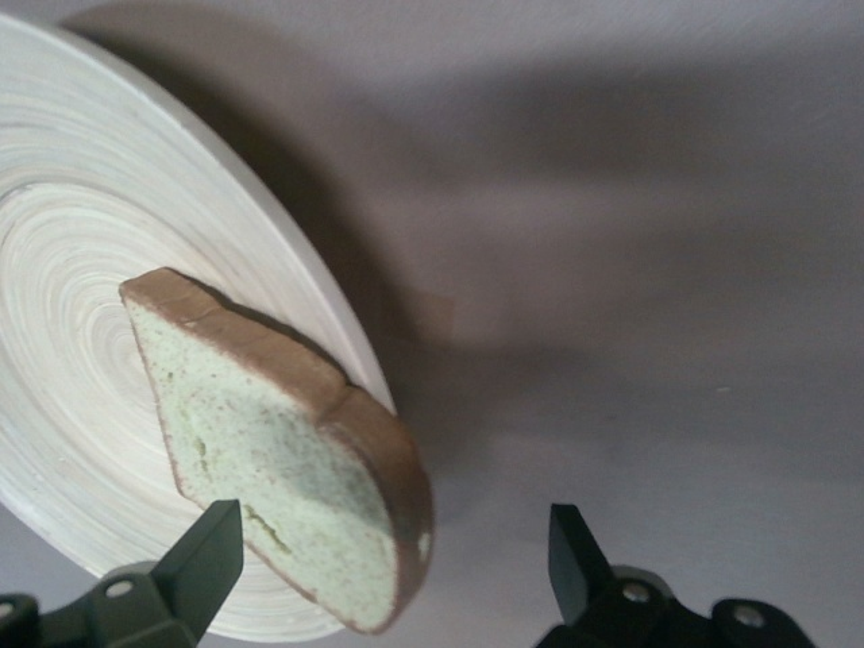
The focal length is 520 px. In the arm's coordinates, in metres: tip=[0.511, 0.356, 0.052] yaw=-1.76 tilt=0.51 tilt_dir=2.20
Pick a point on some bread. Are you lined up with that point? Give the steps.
Bread: at (267, 428)
Where the gripper would land: (401, 516)
Error right in the picture: about -0.048 m
Error up in the picture: about 0.020 m
Picture right, in the arm's axes = (cos(yaw), sin(yaw)) = (cos(-1.76), sin(-1.76)) = (-0.188, -0.982)
Picture up, in the arm's axes = (-sin(yaw), cos(yaw)) = (0.982, -0.188)
Move = error right * picture right + error up * picture up = -0.048 * (-0.188, -0.982) + 0.020 * (0.982, -0.188) = (0.029, 0.043) m
Goal = tip + move = (0.511, 0.356) + (0.029, 0.043) = (0.540, 0.399) m
Length of the move = sqrt(0.029^2 + 0.043^2) = 0.052 m
Lined up (within 0.02 m)? 0.052 >= 0.02, so no
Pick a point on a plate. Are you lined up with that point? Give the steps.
Plate: at (122, 188)
Where the gripper would land: (401, 516)
Error right in the picture: about -0.125 m
Error up in the picture: about 0.086 m
Picture right, in the arm's axes = (cos(yaw), sin(yaw)) = (cos(-1.76), sin(-1.76)) = (-0.188, -0.982)
Picture up, in the arm's axes = (-sin(yaw), cos(yaw)) = (0.982, -0.188)
Move = error right * picture right + error up * picture up = -0.125 * (-0.188, -0.982) + 0.086 * (0.982, -0.188) = (0.108, 0.107) m
Goal = tip + move = (0.511, 0.356) + (0.108, 0.107) = (0.619, 0.463) m
Length of the move = sqrt(0.108^2 + 0.107^2) = 0.152 m
Lined up (within 0.02 m)? 0.152 >= 0.02, so no
